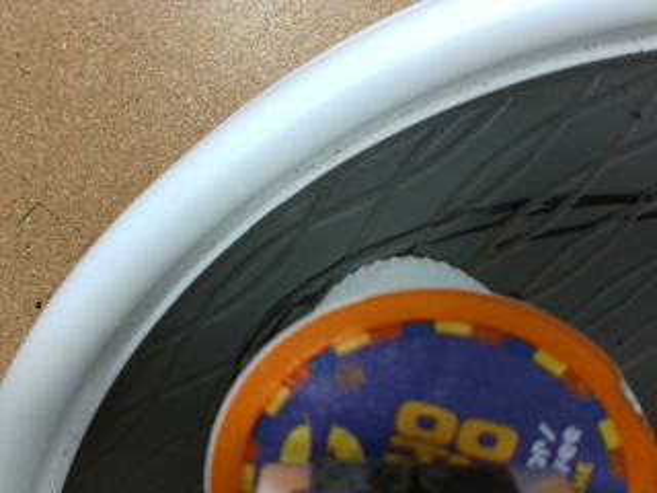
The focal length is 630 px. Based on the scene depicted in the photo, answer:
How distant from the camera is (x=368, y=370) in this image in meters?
0.067

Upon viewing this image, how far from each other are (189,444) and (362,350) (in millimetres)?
67

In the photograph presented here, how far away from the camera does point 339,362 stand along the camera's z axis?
6.7 cm

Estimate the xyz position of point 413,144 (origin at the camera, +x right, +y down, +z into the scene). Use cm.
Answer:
(1.3, -1.7, 10.5)

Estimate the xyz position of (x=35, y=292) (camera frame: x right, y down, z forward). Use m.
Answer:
(-0.147, 0.023, 0.307)

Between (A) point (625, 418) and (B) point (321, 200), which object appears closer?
(A) point (625, 418)

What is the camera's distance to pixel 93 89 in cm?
28.3

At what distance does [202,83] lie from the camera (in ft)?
0.915

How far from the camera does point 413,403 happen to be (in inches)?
2.66

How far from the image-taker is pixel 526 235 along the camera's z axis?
10.8 centimetres

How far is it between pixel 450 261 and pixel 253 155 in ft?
0.127

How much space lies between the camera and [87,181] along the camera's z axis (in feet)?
0.960

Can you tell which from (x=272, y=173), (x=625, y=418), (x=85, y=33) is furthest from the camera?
(x=85, y=33)

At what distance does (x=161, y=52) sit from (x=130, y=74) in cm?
1.7

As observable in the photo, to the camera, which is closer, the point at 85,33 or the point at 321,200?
the point at 321,200

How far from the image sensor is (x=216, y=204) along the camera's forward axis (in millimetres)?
102

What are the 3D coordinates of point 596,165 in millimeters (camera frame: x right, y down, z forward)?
(42, -13, 104)

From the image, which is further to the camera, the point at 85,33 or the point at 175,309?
the point at 85,33

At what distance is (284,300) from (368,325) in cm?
4.9

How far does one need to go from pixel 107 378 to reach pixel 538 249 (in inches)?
3.20

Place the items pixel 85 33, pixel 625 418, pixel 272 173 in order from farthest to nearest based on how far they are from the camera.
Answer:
pixel 85 33
pixel 272 173
pixel 625 418

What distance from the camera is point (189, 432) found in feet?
0.393

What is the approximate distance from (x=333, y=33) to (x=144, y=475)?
20.4 cm
